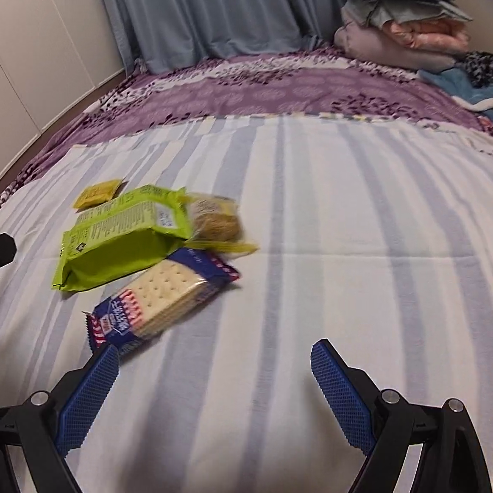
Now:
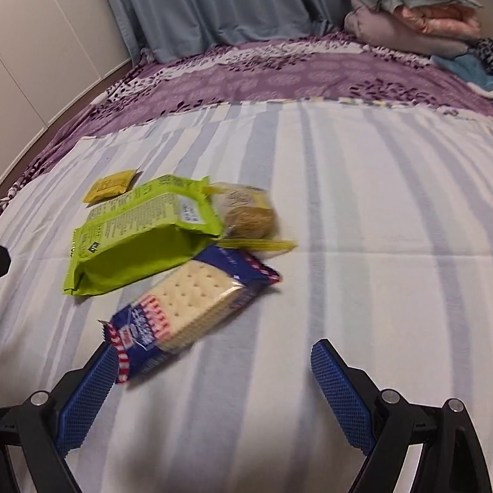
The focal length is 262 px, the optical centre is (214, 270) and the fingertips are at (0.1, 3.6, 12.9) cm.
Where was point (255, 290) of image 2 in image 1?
[218, 285]
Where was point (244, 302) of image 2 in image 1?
[207, 296]
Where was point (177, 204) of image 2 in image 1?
[155, 210]
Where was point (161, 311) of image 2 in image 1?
[136, 302]
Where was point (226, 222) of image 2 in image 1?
[194, 226]
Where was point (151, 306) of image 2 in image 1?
[128, 298]
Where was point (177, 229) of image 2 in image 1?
[154, 233]
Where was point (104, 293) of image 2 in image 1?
[89, 289]
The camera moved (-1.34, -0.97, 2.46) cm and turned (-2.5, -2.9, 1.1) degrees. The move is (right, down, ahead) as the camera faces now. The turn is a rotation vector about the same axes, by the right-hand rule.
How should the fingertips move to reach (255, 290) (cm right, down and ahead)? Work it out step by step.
Same point in image 1: (218, 285)
Lens distortion: small
Without the rotation = (218, 285) rotated by (2.5, 2.9, -1.1) degrees = (231, 273)
Shift in x = 231 - 255 = -24 px
Pixels from centre = 231 - 214 = 17 px
Depth = (focal length · move right - pixels from centre · move ahead) / shift = (262 · (-1.34) - 17 · 2.46) / (-24) = (-351.08 - 41.82) / (-24) = -392.9 / (-24) = 16.4 cm
Right of the camera = (x - centre x) · depth / focal length = (255 - 214) · 16.4 / 262 = 2.6 cm
Down from the camera = (y - centre y) · depth / focal length = (290 - 270) · 16.4 / 262 = 1.3 cm
Offset = (right, down, depth) - fingertips = (2.6, 1.3, 16.4) - (0.1, 3.6, 12.9) = (2.5, -2.3, 3.5) cm
Would the fingertips close on that exact spot? no
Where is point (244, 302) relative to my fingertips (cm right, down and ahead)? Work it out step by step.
Same point in image 1: (207, 296)
Lens distortion: small
Without the rotation = (207, 296) rotated by (2.5, 2.9, -1.1) degrees = (221, 284)
Shift in x = 221 - 244 = -23 px
Pixels from centre = 221 - 214 = 7 px
Depth = (focal length · move right - pixels from centre · move ahead) / shift = (262 · (-1.34) - 7 · 2.46) / (-23) = (-351.08 - 17.22) / (-23) = -368.3 / (-23) = 16.0 cm
Right of the camera = (x - centre x) · depth / focal length = (244 - 214) · 16.0 / 262 = 1.8 cm
Down from the camera = (y - centre y) · depth / focal length = (302 - 270) · 16.0 / 262 = 2.0 cm
Offset = (right, down, depth) - fingertips = (1.8, 2.0, 16.0) - (0.1, 3.6, 12.9) = (1.7, -1.6, 3.1) cm
Would the fingertips close on that exact spot? no
